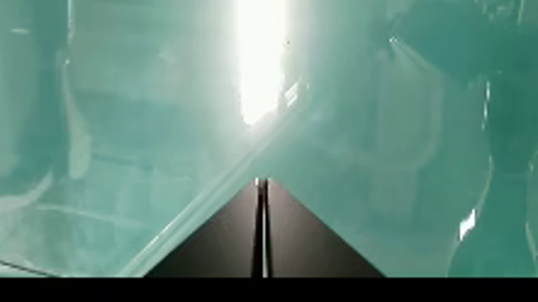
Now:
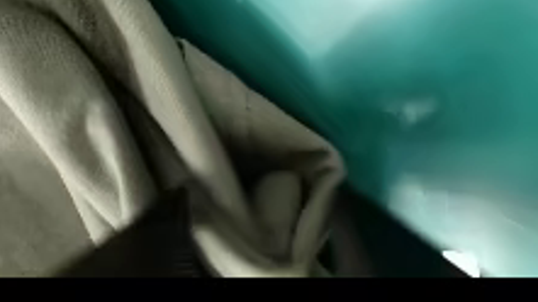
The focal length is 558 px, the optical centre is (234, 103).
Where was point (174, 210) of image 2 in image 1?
on the gripper
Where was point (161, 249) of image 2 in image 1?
on the gripper
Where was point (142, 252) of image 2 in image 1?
on the gripper
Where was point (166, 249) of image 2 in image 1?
on the gripper
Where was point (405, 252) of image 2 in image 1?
on the gripper
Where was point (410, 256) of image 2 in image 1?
on the gripper
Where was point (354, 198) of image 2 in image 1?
on the gripper
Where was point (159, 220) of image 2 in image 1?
on the gripper
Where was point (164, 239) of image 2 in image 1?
on the gripper
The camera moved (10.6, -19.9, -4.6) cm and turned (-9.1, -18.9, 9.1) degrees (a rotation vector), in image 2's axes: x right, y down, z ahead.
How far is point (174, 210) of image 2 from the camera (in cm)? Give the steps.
In image 1: it moves with the camera, so can't triangulate
Depth by eye ≈ 16.4 cm
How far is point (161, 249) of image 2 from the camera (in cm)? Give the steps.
In image 1: it moves with the camera, so can't triangulate
Depth by eye ≈ 14.5 cm
